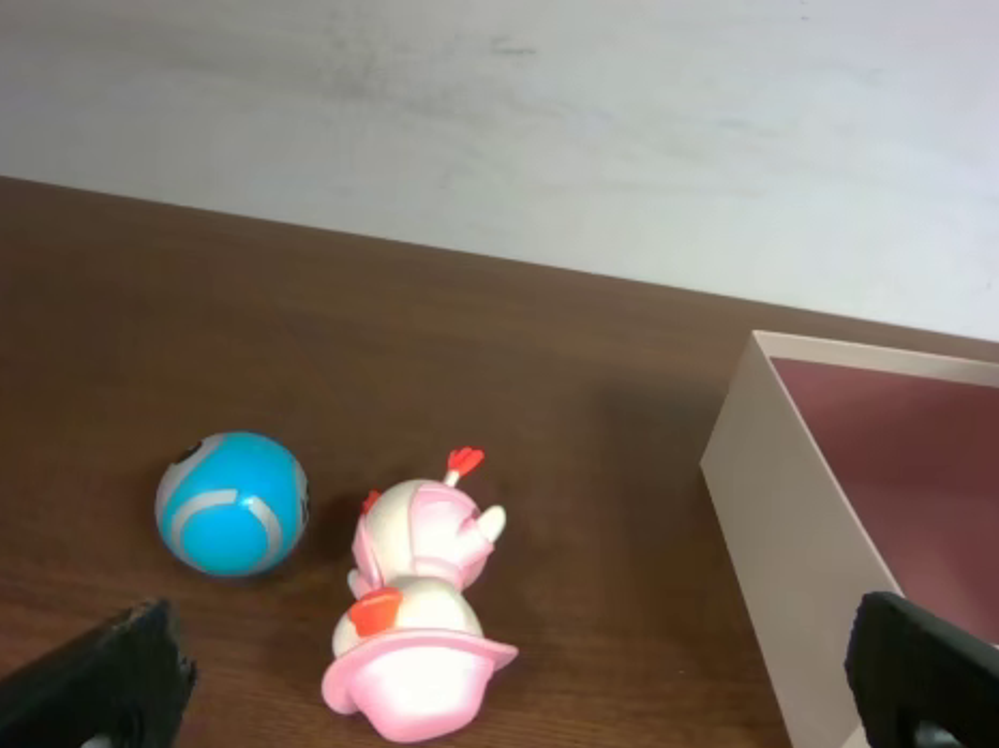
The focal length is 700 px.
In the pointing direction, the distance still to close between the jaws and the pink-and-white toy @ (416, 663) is 3.7 inches.
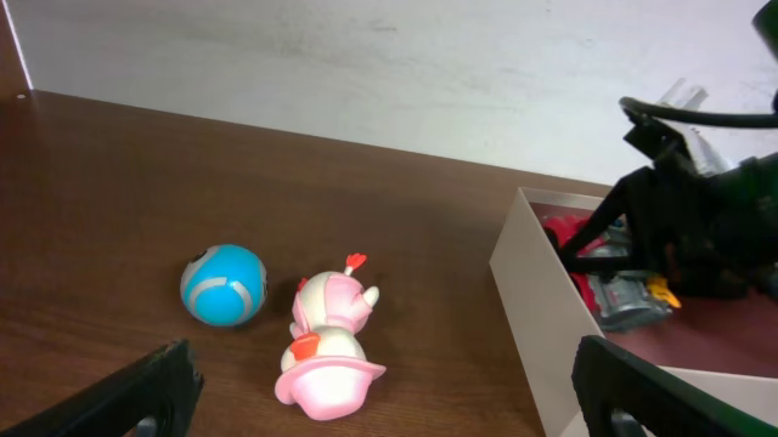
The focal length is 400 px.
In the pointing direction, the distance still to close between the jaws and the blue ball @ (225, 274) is 5.9 inches.
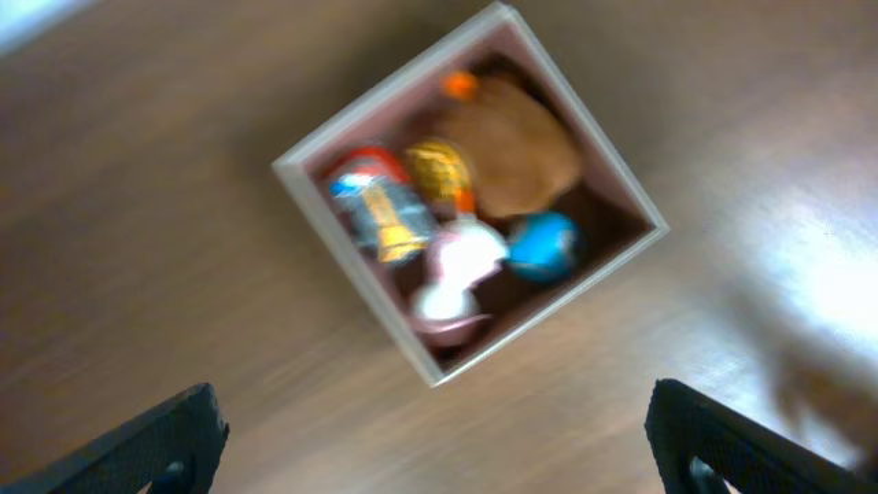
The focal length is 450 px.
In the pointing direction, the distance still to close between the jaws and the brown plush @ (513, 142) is 9.3 inches.
